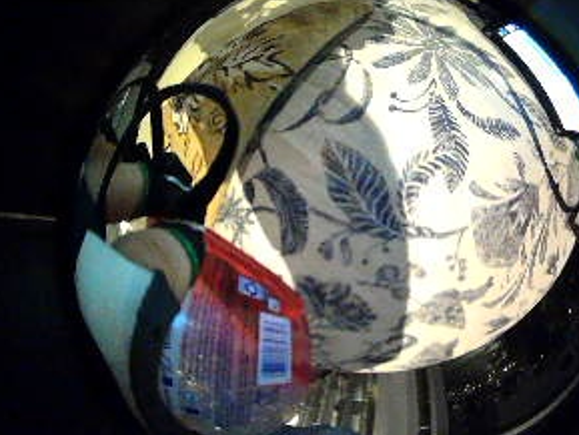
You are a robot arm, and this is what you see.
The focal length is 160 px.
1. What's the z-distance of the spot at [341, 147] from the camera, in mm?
It's 96 millimeters away.
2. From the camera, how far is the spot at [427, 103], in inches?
Maybe 2.2 inches.
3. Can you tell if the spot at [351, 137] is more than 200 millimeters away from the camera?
No
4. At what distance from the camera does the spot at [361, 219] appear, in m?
Close to 0.106 meters.
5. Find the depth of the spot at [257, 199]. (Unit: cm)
That's 14.1 centimeters.
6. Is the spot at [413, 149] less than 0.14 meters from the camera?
Yes
